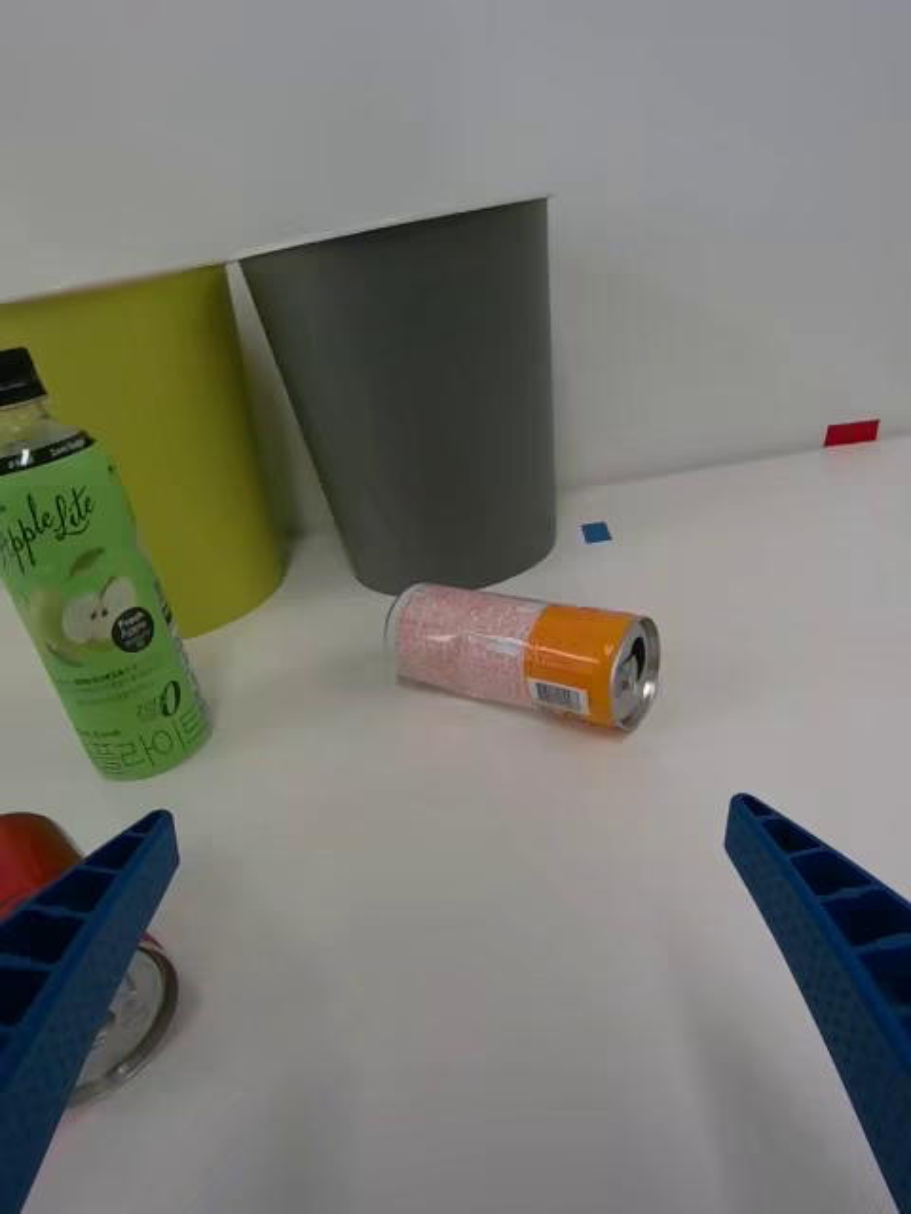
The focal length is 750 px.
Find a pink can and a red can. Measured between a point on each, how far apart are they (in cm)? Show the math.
Pink can: at (522, 655), depth ≈ 34.8 cm
Red can: at (31, 858), depth ≈ 26.8 cm
Gap across the image ≈ 19.8 cm
Depth gap = 34.8 − 26.8 = 8.0 cm
Straight-line distance = √(gap across the image² + depth gap²) = √(19.8² + 8.0²) = 21.4 cm
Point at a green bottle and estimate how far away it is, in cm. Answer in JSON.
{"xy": [97, 598], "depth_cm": 33.5}
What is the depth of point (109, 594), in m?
0.338
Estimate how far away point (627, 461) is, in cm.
64.0
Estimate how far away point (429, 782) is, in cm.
33.8
